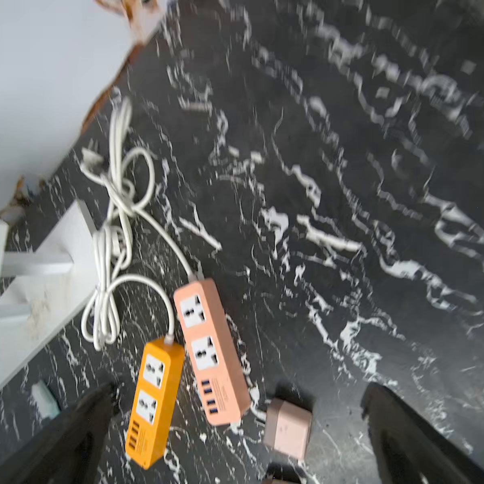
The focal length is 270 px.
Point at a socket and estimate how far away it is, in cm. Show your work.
Position in the image: (221, 382)
Edges: (190, 358), (234, 346)
Apparent size = sqrt((234 - 190)**2 + (358 - 346)**2) = 46 px
Physical size ~ 5.6 cm
Depth = focal length * physical size / apparent size = 270 * 5.6 / 46 = 32.9 cm
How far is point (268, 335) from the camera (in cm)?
32.6
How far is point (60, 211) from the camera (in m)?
0.523
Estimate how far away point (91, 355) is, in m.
0.471
